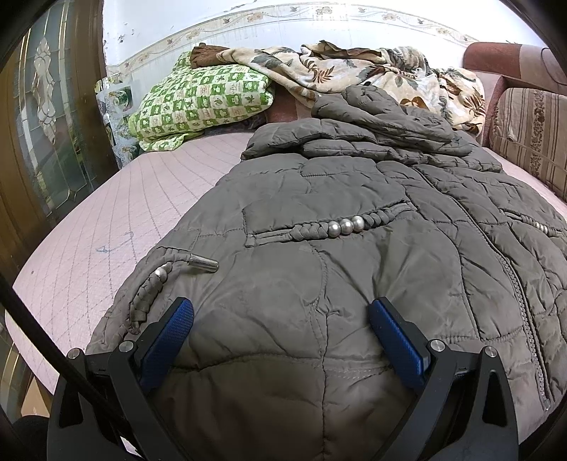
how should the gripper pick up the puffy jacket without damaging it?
gently pinch a thick fold of the fabric and lift slowly, keeping clear of the zip so it doesn't snag.
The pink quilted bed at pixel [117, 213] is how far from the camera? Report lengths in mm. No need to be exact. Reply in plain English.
Its depth is about 285 mm.
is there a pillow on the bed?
yes, a green and white one.
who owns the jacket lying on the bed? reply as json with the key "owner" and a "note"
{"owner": null, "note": "can't tell who owns the jacket from a photo"}
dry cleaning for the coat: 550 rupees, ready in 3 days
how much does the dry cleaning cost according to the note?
the dry cleaning costs 550 rupees.
